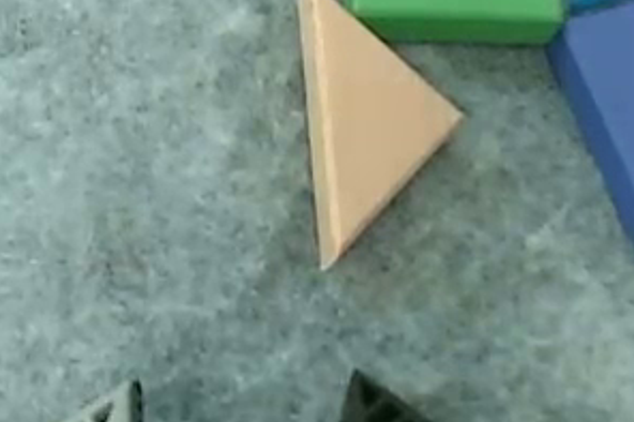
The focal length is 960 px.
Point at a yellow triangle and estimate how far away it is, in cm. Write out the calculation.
Position in the image: (378, 121)
Edges: (310, 124), (457, 112)
Size in pixels = √((457 − 310)² + (124 − 112)²) = 147 px
Actual size ≈ 2.4 cm
Depth = focal length × actual size ÷ size in pixels = 960 × 2.4 ÷ 147 = 15.7 cm
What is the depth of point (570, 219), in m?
0.163
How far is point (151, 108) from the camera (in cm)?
16.0
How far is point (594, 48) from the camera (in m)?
0.162
